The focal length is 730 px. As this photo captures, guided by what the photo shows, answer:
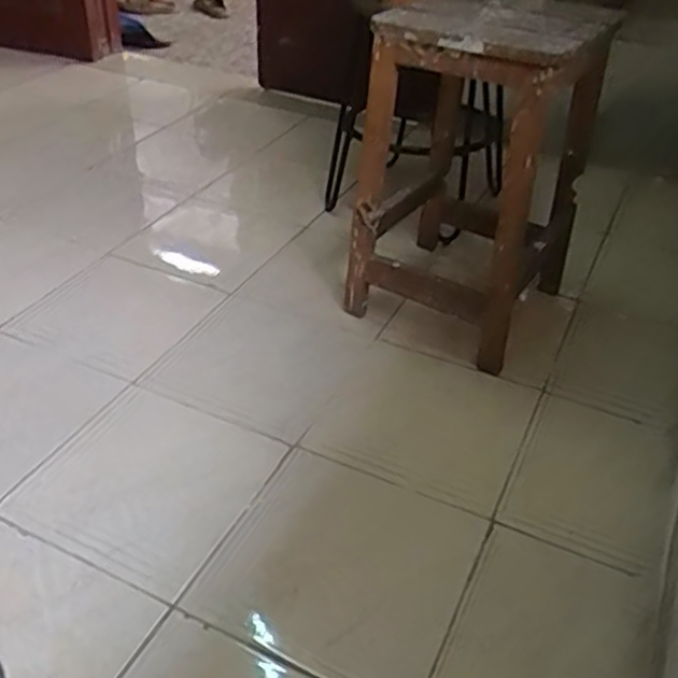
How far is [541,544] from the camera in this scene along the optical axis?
3.264 ft

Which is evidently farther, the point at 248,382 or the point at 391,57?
the point at 248,382

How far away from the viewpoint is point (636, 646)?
0.872 metres

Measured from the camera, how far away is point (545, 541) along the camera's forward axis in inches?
39.27

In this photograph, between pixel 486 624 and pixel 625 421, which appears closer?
pixel 486 624

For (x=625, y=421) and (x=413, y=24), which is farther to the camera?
(x=625, y=421)

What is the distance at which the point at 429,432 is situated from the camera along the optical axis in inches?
46.31

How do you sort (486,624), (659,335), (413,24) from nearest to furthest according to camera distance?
(486,624) → (413,24) → (659,335)

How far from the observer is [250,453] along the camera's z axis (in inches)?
42.56

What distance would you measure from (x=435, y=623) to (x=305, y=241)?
0.943 metres

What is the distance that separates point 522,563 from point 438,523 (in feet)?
0.395

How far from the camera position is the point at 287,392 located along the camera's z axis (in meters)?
1.215

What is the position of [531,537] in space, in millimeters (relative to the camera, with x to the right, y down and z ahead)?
(263, 272, 1002)

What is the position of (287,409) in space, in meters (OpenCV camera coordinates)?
(-0.082, 0.113, 1.168)

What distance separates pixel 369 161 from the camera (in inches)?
48.43

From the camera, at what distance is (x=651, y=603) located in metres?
0.920

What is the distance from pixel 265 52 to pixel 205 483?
68.92 inches

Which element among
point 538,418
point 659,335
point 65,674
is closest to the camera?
point 65,674

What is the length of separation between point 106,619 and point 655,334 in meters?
1.078

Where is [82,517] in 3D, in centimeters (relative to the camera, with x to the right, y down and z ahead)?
(-34.3, 23.8, 96.6)

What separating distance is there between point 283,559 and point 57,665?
289mm

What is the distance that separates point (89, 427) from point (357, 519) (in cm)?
43.7

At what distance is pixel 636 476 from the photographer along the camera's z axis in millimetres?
1116
